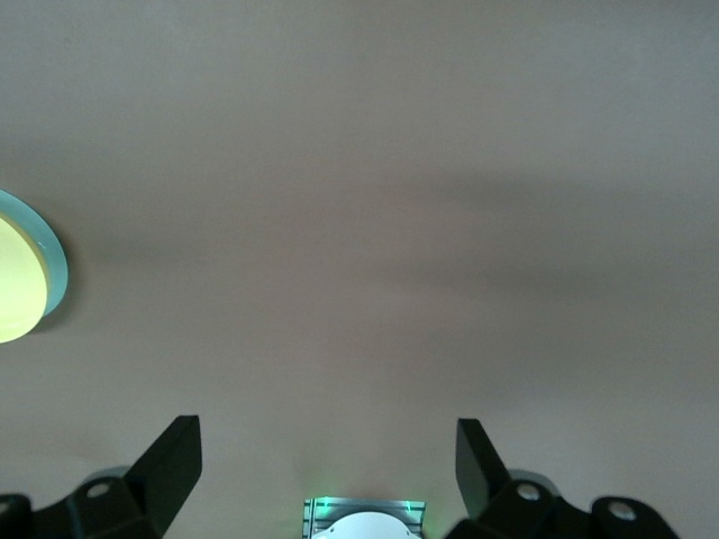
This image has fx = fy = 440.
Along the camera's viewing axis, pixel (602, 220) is 516 millimetres out.
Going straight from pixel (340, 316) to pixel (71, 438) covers 436 millimetres.
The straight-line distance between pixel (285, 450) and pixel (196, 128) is 460 millimetres.
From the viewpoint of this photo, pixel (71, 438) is 618 millimetres away.
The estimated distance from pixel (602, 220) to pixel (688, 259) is 132 millimetres.
